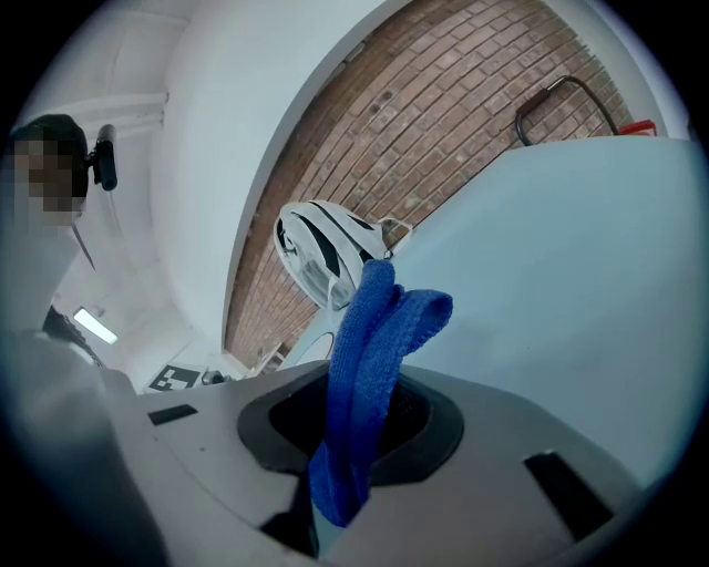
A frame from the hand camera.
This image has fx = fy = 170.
- What's farther from the viewpoint: point [300, 308] or the cloth at [369, 367]?
A: the cloth at [369, 367]
B: point [300, 308]
- B
- how far away is point [278, 349] from the camera in this shot
A: 1587 mm
B: 416 mm
C: 813 mm
D: 3100 mm
- A
- Could you estimate how far point [230, 350] is from the camera?
A: 2867 mm
B: 5398 mm
- A
- I'd like the distance from the camera to point [483, 194].
A: 173 mm
B: 333 mm
- B
- Point [261, 254] or point [334, 292]: which one is farther away from the camera?
A: point [261, 254]
B: point [334, 292]
- A
- Depth of point [336, 176] from the viewer?
A: 74 mm
B: 651 mm
C: 316 mm
D: 153 mm
- B
- Judging from the image, how far is point [261, 254] from the cloth at [369, 367]?
A: 1165 mm
B: 679 mm
- A
